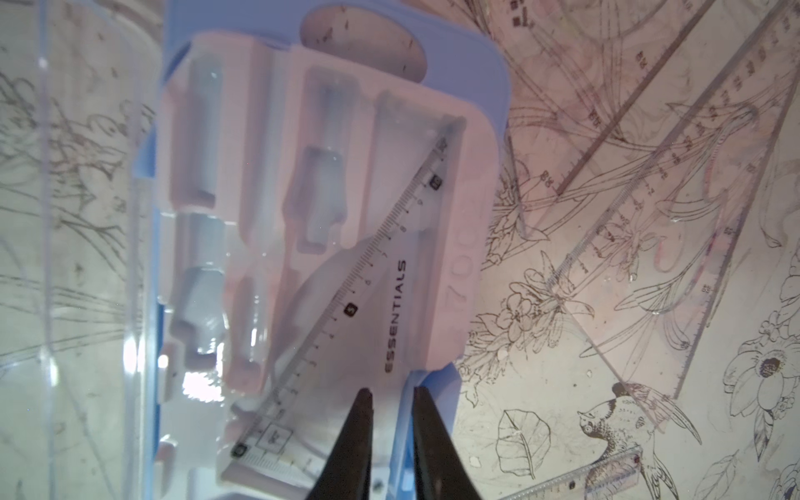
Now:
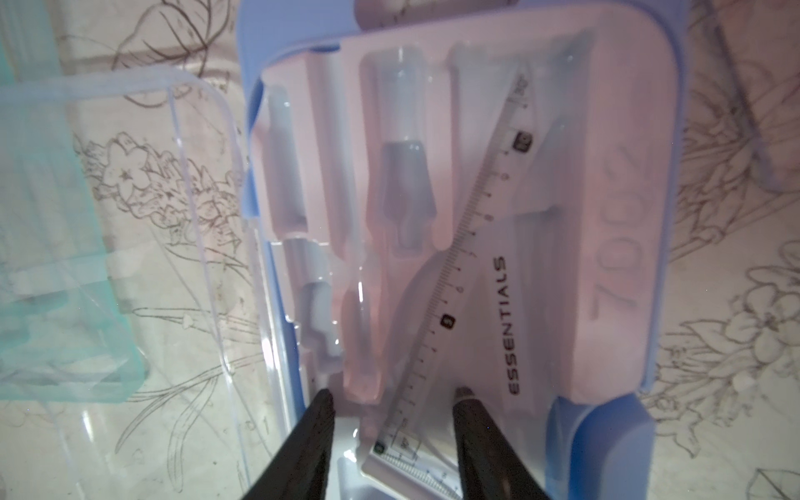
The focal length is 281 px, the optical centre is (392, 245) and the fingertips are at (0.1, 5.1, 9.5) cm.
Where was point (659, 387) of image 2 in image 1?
[461, 359]
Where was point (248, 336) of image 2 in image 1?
[78, 312]
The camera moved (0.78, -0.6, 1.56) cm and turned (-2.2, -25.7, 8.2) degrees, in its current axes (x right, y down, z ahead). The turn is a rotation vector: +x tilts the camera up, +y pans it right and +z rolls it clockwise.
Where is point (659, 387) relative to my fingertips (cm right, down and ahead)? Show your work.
Same point in image 1: (461, 359)
Lens distortion: small
With the camera's turn undone = (461, 359) rotated by (2.2, 25.7, -8.2) degrees = (642, 351)
Shift in y = 351 - 387 = -36 px
Pixels from centre = 351 - 245 = 106 px
Depth = (focal length × move down - pixels from centre × move ahead) / shift = (281 × (-0.6) - 106 × 1.56) / (-36) = (-168.6 - 165.36) / (-36) = -333.96 / (-36) = 9.3 cm
Right of the camera ≈ 8.8 cm
Down from the camera ≈ 4.4 cm
From the fingertips = (right, down, depth) - fingertips = (8.8, 4.4, 9.3) - (0.1, 5.1, 9.5) = (8.7, -0.7, -0.2) cm
Would closing now pinch that exact spot? no
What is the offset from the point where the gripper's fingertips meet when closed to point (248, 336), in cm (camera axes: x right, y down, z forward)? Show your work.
Same point in image 1: (78, 312)
Lens distortion: small
With the camera's turn undone = (78, 312) rotated by (2.2, 25.7, -8.2) degrees = (284, 308)
Shift in x = 284 - 248 = 36 px
Pixels from centre = 284 - 392 = -108 px
Depth = (focal length × move right - pixels from centre × move ahead) / shift = (281 × 0.78 - (-108) × 1.56) / 36 = (219.18 - (-168.48)) / 36 = 387.66 / 36 = 10.8 cm
Right of the camera ≈ -5.5 cm
Down from the camera ≈ 3.3 cm
From the fingertips = (right, down, depth) - fingertips = (-5.5, 3.3, 10.8) - (0.1, 5.1, 9.5) = (-5.6, -1.8, 1.3) cm
Would closing now pinch that exact spot? no
